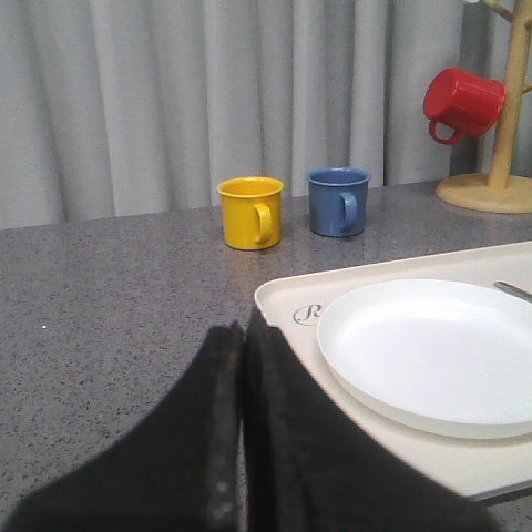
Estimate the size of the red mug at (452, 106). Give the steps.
Actual size ≈ 9.6 cm
Edges: (424, 98), (496, 119)
Apparent size = √((496 - 424)² + (119 - 98)²) = 75 px
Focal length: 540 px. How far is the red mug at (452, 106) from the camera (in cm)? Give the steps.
Distance from the camera = focal length × actual size / apparent size = 540 × 9.6 / 75 = 69.1 cm
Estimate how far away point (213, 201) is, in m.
0.808
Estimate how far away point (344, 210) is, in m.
0.644
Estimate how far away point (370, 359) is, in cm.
41.4
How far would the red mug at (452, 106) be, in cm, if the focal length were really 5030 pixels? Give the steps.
Distance from the camera = focal length × actual size / apparent size = 5030 × 9.6 / 75 = 643.8 cm
